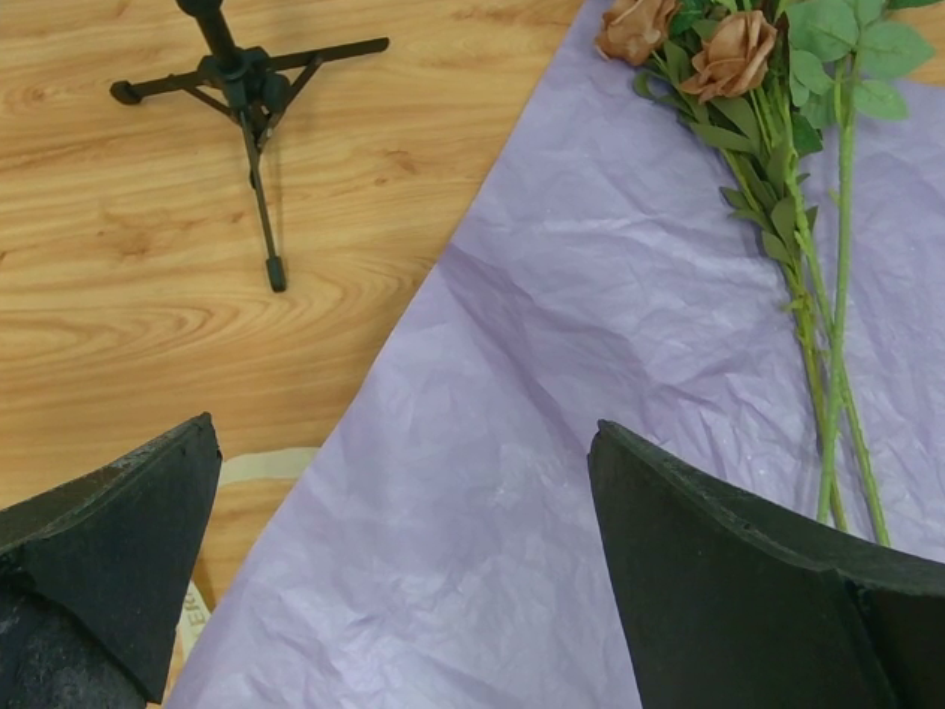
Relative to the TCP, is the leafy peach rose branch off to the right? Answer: Yes.
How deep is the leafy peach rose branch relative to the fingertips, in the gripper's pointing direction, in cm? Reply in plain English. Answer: Along where the gripper points, the separation between its tips and the leafy peach rose branch is 28 centimetres.
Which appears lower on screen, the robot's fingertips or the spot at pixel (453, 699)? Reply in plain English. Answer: The spot at pixel (453, 699) is lower in the image.
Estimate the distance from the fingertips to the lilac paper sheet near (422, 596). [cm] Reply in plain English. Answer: The lilac paper sheet lies roughly 18 centimetres from the fingertips.
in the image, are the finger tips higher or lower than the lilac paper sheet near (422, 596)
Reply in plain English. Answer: In the image, the finger tips appear higher than the lilac paper sheet near (422, 596).
